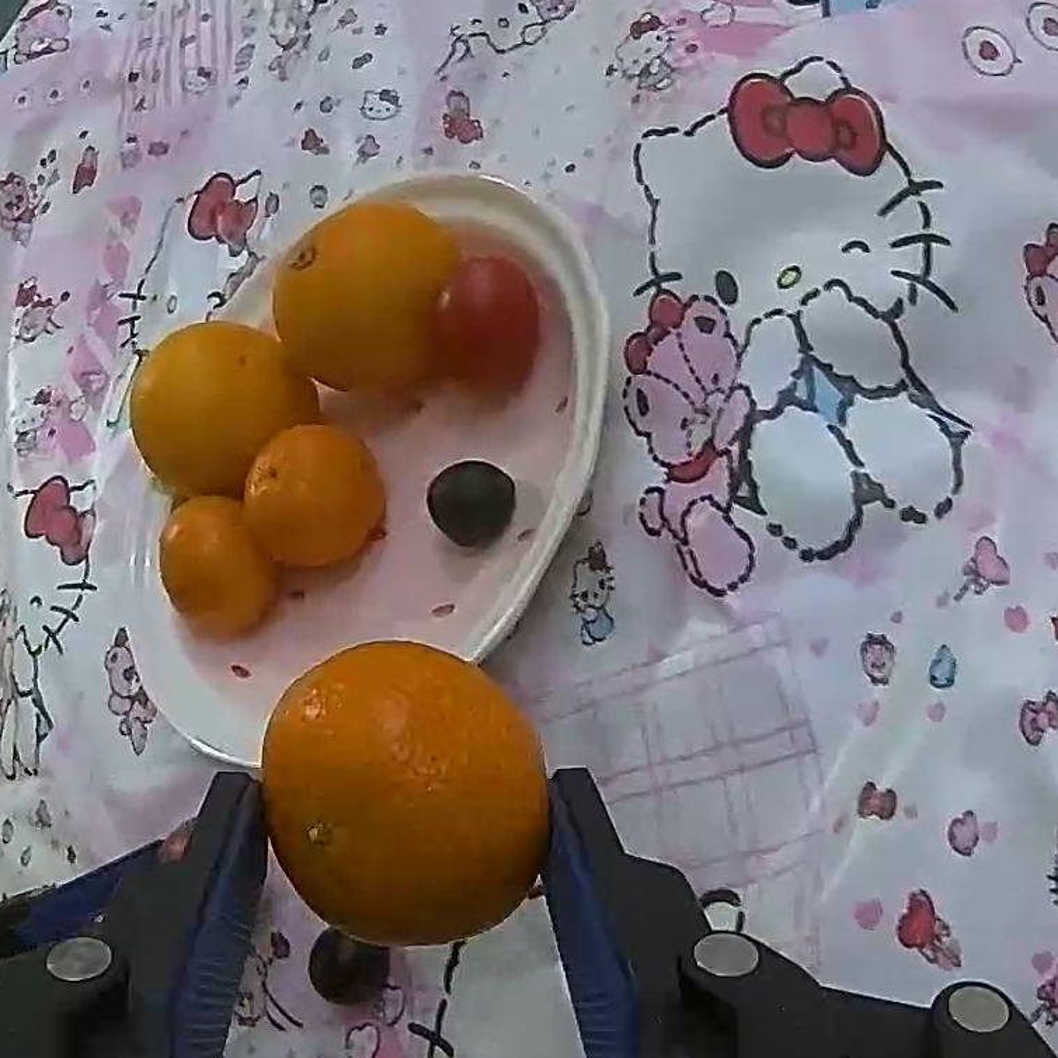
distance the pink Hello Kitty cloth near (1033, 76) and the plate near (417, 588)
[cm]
approx. 22.5 centimeters
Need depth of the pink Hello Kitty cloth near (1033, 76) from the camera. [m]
approx. 0.144 meters
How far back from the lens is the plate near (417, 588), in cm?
approx. 25.0 centimeters
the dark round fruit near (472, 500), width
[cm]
approx. 2.3 centimeters
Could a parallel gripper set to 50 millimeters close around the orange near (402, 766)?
yes
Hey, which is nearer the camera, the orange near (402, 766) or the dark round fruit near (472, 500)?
the orange
